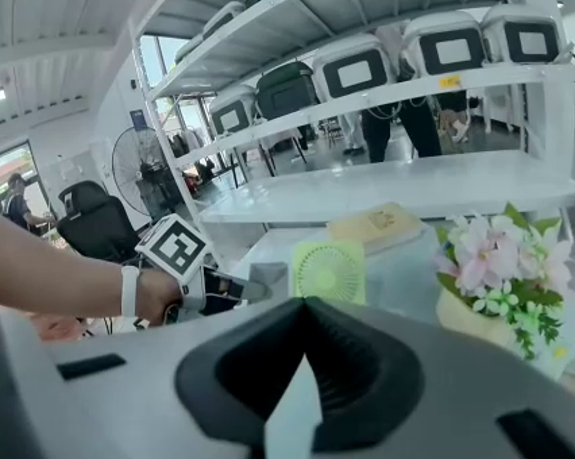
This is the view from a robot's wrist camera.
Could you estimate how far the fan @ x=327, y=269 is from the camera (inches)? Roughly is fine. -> around 14 in
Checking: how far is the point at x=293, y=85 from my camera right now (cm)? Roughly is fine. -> around 76 cm
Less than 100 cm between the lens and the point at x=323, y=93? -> yes
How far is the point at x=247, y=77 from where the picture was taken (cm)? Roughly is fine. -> around 118 cm
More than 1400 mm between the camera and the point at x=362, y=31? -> no
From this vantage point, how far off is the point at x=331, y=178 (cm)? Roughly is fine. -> around 112 cm
